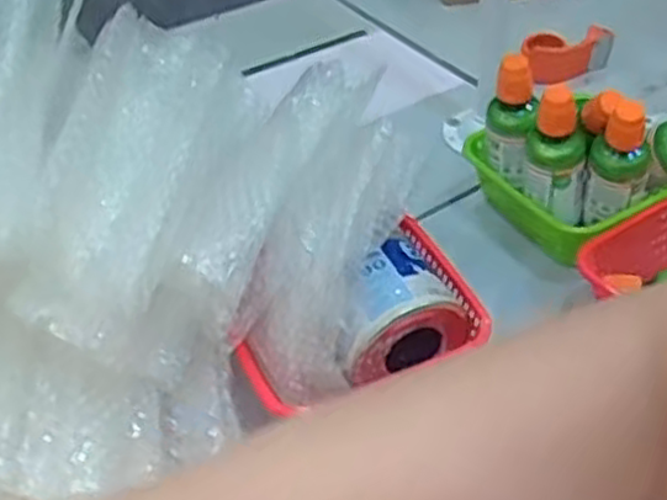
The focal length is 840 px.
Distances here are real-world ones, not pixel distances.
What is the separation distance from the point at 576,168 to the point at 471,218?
6.62 inches

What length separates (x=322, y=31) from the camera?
147.6cm

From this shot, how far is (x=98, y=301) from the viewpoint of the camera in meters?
0.643

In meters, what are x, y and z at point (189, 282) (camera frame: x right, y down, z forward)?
(-0.102, 0.026, 0.670)

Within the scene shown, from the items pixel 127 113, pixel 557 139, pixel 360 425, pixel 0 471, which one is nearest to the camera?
pixel 360 425

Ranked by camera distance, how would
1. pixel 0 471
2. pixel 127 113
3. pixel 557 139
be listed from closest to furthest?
pixel 0 471 < pixel 127 113 < pixel 557 139

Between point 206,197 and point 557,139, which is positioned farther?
point 557,139

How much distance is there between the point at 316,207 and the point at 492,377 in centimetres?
47.3

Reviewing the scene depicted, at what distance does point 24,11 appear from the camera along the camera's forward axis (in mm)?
733

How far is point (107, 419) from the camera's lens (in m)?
0.681

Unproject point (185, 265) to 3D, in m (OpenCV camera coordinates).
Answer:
(-0.103, 0.013, 0.663)

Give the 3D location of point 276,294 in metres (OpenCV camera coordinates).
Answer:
(-0.044, 0.040, 0.756)

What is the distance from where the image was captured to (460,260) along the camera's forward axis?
0.988 metres

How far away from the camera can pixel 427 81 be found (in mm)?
1320

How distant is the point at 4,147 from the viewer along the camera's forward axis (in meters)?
0.660

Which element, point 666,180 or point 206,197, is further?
point 666,180

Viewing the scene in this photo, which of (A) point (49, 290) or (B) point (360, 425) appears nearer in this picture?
(B) point (360, 425)

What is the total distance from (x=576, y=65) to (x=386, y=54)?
29.5cm

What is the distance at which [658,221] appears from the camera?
3.009ft

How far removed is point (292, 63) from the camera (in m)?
1.379

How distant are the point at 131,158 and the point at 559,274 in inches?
18.70

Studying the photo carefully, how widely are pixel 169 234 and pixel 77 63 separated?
0.658ft

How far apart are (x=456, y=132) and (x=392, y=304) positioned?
1.510 ft
